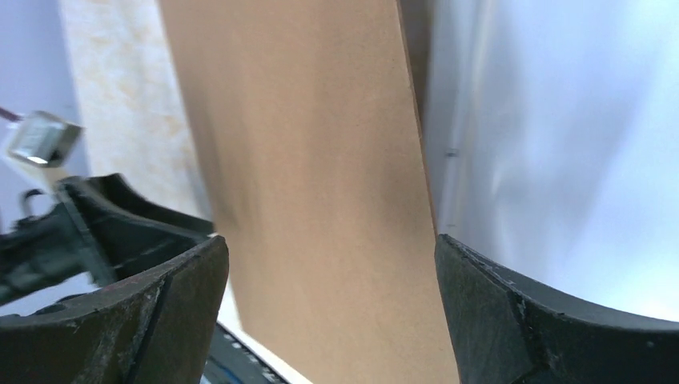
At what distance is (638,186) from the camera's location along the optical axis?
0.503ft

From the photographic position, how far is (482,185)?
19.6 cm

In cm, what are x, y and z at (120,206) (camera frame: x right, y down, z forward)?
(-23.0, 1.2, 35.9)

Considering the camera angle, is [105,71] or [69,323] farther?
[105,71]

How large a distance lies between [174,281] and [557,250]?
0.591ft

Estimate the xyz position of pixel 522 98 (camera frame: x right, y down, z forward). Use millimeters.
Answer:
(92, -48, 173)

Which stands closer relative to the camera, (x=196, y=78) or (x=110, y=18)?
(x=196, y=78)

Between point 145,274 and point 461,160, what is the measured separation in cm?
16.2

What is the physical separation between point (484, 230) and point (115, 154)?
55.9 cm

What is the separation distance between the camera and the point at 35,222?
28.6cm

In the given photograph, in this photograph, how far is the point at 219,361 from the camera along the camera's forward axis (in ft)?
1.53

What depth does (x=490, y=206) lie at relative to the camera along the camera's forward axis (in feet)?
0.64

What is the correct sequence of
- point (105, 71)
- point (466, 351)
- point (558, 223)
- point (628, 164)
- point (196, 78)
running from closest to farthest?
point (466, 351), point (628, 164), point (558, 223), point (196, 78), point (105, 71)

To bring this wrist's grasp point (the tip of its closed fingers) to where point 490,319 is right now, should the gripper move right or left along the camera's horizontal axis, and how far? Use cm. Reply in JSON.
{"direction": "right", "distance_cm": 4.6}

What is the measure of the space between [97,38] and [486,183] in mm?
555

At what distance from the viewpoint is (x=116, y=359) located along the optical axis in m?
0.07

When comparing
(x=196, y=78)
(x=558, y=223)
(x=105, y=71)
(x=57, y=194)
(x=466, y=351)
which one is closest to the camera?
(x=466, y=351)

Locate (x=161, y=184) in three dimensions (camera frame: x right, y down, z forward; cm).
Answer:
(-23.8, -1.3, 45.9)

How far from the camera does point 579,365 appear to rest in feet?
0.20

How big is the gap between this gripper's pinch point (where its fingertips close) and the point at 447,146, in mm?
83

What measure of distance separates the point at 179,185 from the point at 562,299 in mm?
428

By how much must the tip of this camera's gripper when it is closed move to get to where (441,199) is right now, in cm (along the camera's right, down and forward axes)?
(6.2, -1.7, 4.9)

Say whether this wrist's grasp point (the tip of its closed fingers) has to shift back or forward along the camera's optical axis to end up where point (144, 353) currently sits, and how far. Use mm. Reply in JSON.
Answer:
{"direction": "back", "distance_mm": 66}

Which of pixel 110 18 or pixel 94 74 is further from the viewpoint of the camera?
pixel 94 74

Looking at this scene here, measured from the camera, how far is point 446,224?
205 millimetres

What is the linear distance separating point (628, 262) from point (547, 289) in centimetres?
11.0

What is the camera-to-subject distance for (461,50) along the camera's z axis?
168mm
